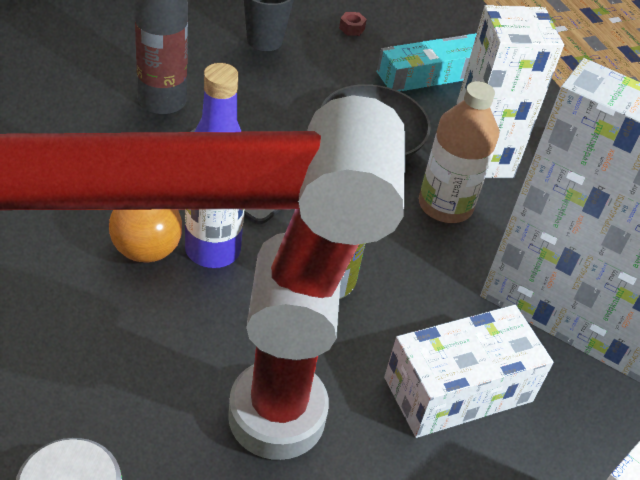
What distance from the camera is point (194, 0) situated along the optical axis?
4.246 feet

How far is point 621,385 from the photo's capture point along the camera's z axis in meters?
0.926

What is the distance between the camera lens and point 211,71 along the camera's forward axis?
2.685ft

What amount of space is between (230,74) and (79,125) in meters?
0.342

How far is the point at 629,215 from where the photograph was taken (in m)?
0.817

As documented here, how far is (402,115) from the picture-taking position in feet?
3.763

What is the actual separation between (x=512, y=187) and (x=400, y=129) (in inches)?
20.22

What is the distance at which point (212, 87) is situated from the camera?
813mm

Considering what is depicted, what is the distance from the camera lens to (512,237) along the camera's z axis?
0.908m

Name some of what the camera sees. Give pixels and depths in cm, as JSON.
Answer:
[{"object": "box", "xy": [515, 74], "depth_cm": 99.9}]

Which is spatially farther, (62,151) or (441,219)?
(441,219)

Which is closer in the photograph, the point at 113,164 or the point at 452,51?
the point at 113,164

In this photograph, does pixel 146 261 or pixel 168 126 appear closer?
pixel 146 261

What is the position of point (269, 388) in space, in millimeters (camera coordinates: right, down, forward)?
(-43, 125, 776)

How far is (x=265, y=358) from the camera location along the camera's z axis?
75.1cm

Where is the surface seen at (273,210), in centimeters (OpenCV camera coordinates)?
(-5.2, -3.3, 102.3)

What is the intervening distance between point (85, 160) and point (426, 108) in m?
0.665
